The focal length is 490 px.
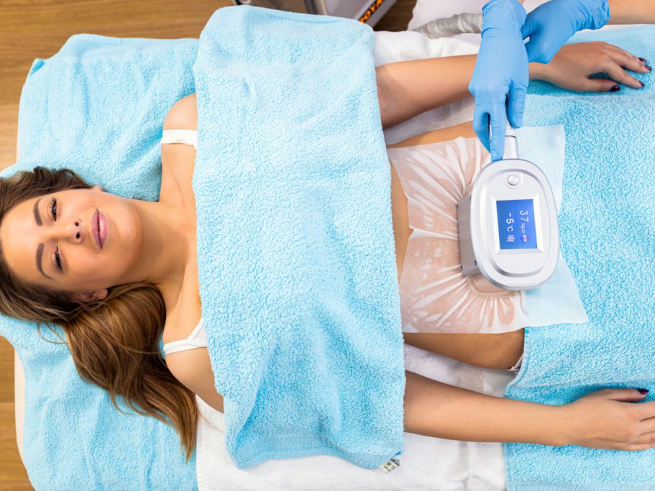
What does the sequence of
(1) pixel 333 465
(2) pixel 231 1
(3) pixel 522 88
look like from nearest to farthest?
1. (3) pixel 522 88
2. (1) pixel 333 465
3. (2) pixel 231 1

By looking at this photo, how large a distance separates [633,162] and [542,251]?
0.87 feet

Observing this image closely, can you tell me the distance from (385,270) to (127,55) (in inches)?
29.9

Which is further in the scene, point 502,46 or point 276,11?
point 276,11

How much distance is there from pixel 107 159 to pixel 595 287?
0.95 metres

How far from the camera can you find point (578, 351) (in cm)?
83

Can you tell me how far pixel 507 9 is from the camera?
2.52ft

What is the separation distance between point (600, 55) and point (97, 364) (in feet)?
3.74

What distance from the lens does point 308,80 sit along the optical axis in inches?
35.8

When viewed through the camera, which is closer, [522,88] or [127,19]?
[522,88]

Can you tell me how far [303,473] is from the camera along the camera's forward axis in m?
0.96

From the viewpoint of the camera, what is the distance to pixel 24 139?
3.54 ft

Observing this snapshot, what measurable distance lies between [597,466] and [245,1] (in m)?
1.14

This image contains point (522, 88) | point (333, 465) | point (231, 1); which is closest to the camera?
point (522, 88)

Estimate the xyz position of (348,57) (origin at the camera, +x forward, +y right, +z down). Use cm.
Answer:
(93, 4, -35)

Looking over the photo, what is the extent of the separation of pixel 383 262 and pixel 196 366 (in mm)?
369

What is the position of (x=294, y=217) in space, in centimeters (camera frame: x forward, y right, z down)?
(80, -5, -5)

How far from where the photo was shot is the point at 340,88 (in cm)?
90

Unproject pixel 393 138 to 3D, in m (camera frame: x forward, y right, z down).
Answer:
(1.07, 0.14, -0.23)

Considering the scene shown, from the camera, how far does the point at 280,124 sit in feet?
2.79

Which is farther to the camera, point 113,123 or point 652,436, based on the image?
point 113,123

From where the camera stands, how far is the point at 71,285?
0.85 meters

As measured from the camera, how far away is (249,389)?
2.62ft
